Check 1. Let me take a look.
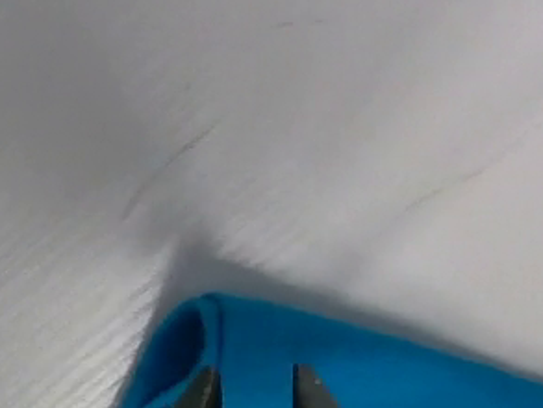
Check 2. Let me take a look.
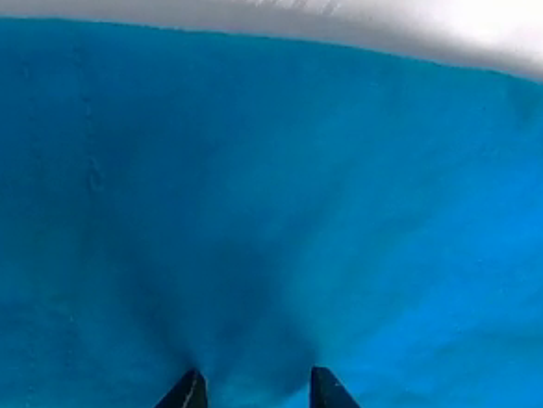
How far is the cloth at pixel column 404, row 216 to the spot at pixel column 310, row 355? Around 1.3in
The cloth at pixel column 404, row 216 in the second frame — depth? Around 5.4in
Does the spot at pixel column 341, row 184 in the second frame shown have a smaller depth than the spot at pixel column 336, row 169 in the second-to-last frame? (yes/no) Yes
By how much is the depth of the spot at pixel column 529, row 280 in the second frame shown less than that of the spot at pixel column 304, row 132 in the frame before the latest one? 1.0in
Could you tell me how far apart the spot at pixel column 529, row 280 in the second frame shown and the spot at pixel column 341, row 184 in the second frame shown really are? Around 1.9in
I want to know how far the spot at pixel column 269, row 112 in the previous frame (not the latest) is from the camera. Around 6.8in
